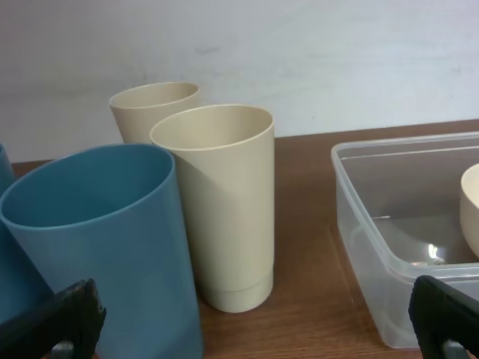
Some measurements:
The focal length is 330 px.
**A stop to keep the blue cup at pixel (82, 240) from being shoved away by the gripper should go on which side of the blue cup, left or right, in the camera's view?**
Left

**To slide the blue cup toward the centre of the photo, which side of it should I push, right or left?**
Left

